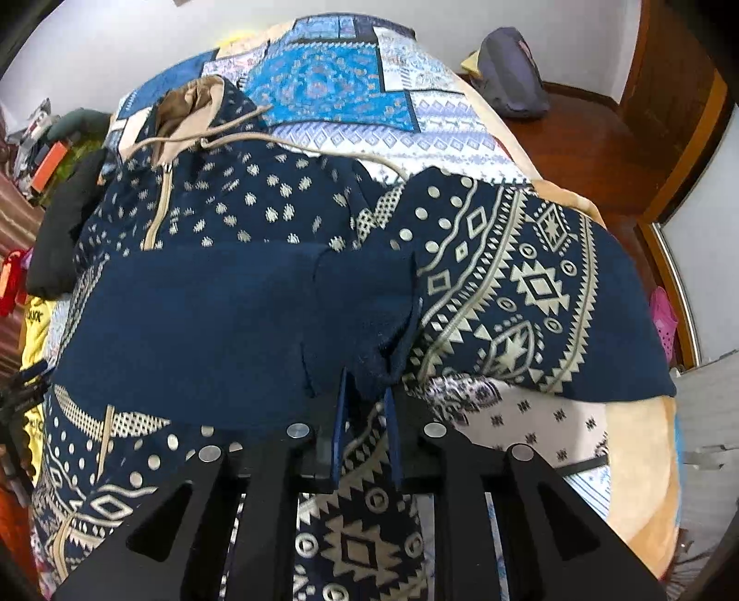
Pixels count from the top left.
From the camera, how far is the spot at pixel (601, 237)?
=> It's about 155 mm away.
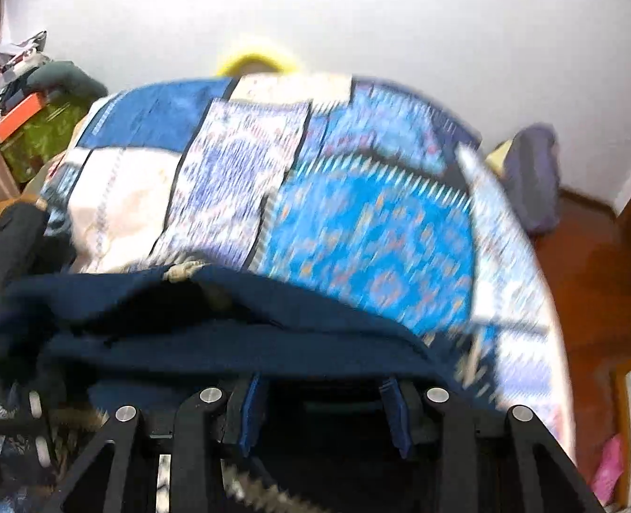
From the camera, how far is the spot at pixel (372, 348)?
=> It's about 98 mm away.
